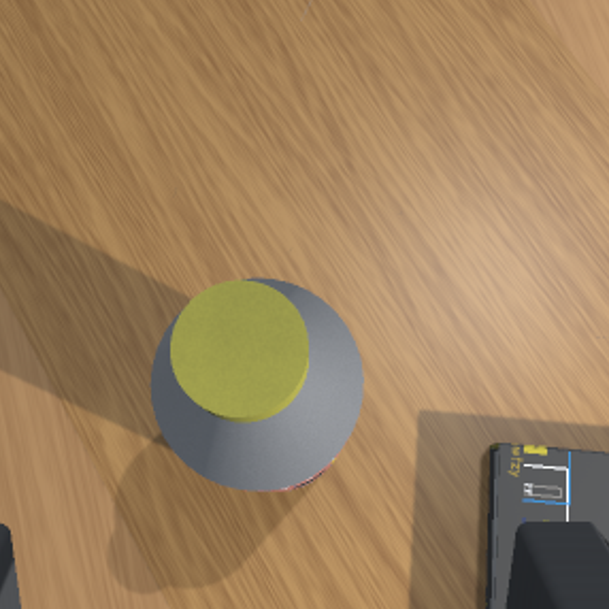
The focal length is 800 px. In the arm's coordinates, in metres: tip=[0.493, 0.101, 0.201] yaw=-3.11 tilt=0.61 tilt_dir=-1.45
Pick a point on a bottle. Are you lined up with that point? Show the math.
Bottle: pixel (254, 375)
Spot straight below the gripper: (296, 519)
Offset right in the image ≈ -0.005 m
Offset up in the image ≈ 0.035 m
Image right, in the arm's axes = (cos(yaw), sin(yaw)) = (cos(-3.11), sin(-3.11)) = (-1.000, -0.032)
Image up, in the arm's axes = (-sin(yaw), cos(yaw)) = (0.032, -1.000)
Move = offset right × image right + offset up × image up = -0.005 × (-1.000, -0.032) + 0.035 × (0.032, -1.000) = (0.006, -0.035) m
Target = tip + move = (0.493, 0.101) + (0.006, -0.035) = (0.499, 0.066) m
Distance to move = √(0.006² + (-0.035)²) = 0.036 m
Lined up (within 0.02 m)? 0.036 ≥ 0.02, so no
